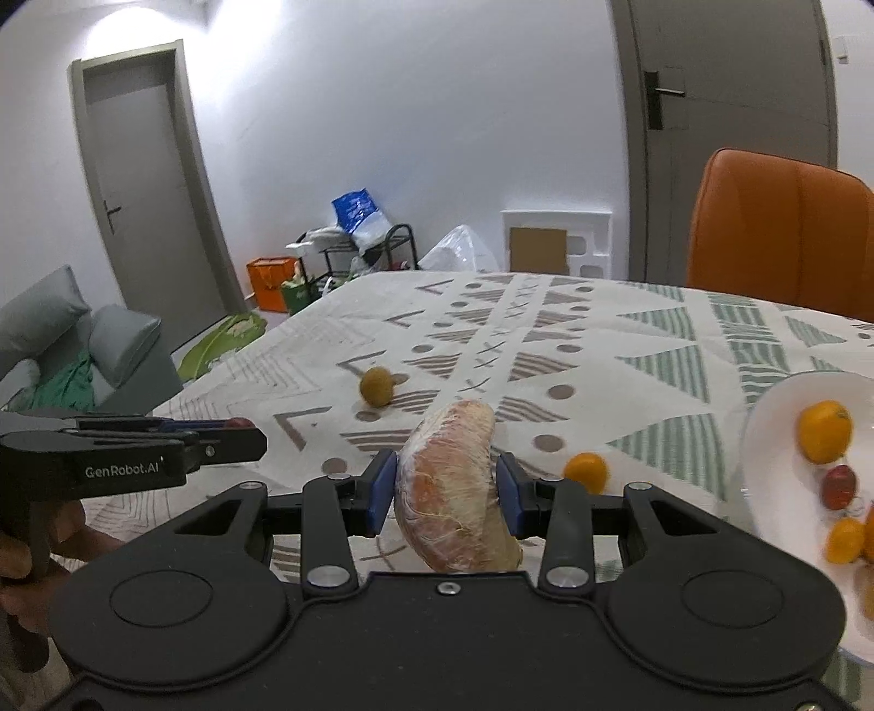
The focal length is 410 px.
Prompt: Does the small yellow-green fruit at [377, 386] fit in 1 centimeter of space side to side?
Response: No

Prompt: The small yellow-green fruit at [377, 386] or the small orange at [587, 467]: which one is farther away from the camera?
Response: small yellow-green fruit

